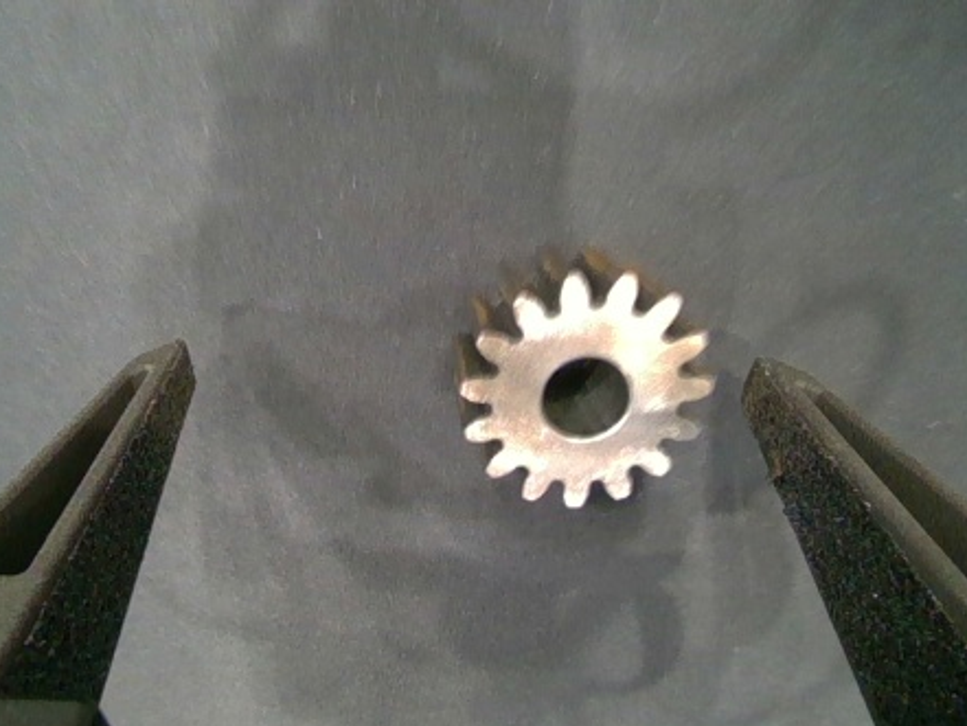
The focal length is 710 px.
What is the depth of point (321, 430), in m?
0.15
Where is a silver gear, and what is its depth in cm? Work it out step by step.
Pixel: (608, 332)
Opposite edges: (476, 403), (683, 373)
Apparent size = √((683 − 476)² + (403 − 373)²) = 209 px
Real size ≈ 3.5 cm
Depth = focal length × real size ÷ apparent size = 710 × 3.5 ÷ 209 = 11.9 cm
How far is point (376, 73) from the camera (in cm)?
12.3
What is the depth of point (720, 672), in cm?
17.9
